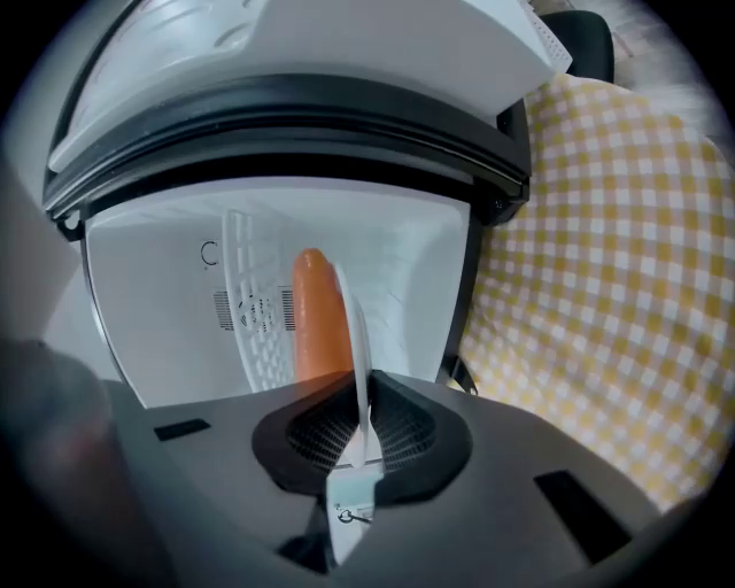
Input: Estimate depth: the surface at column 485, row 409. Reply in plain English.
Output: Maybe 5.9 centimetres.
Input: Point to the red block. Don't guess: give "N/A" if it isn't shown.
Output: N/A
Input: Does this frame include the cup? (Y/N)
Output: N
